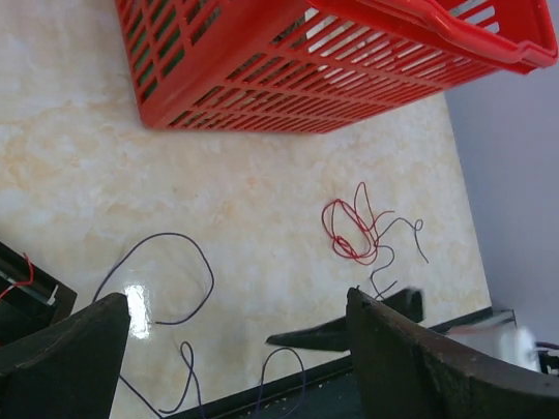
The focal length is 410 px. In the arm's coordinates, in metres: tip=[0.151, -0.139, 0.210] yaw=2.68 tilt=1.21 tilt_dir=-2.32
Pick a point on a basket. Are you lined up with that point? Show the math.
Basket: at (280, 66)
Going straight down, the gripper lands at: (82, 326)
Offset right in the picture ≈ 0.073 m
Offset up in the picture ≈ 0.167 m
Picture right, in the arm's axes = (cos(yaw), sin(yaw)) = (cos(2.68), sin(2.68)) = (-0.895, 0.445)
Picture up, in the arm's axes = (-sin(yaw), cos(yaw)) = (-0.445, -0.895)
Move = offset right * picture right + offset up * picture up = 0.073 * (-0.895, 0.445) + 0.167 * (-0.445, -0.895) = (-0.140, -0.117) m
New position = tip + move = (0.151, -0.139) + (-0.140, -0.117) = (0.011, -0.256) m
Length of the move = sqrt((-0.140)^2 + (-0.117)^2) = 0.182 m
Lined up (within 0.02 m)? 0.182 >= 0.02, so no
